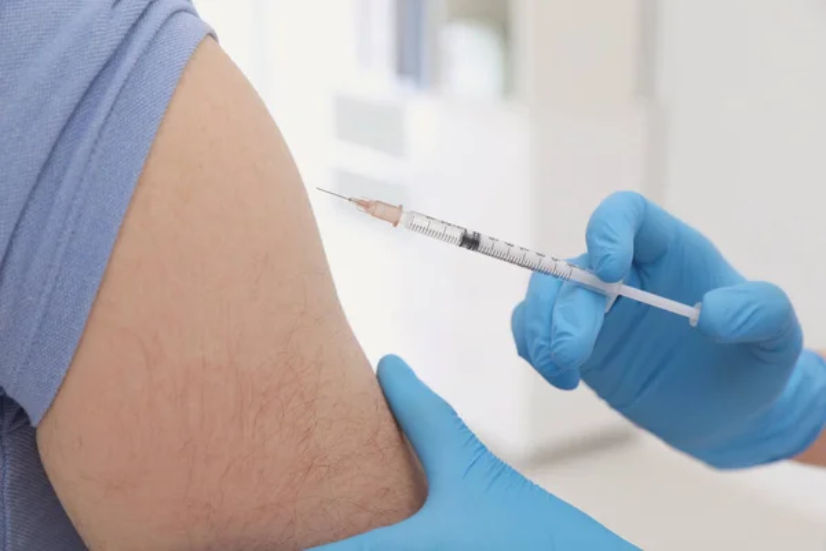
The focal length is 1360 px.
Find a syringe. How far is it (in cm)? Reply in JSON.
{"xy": [512, 254], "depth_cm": 50.5}
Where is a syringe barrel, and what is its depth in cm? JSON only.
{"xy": [485, 244], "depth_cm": 50.7}
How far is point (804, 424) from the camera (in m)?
0.62
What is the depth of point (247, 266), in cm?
42.2
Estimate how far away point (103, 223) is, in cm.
40.2
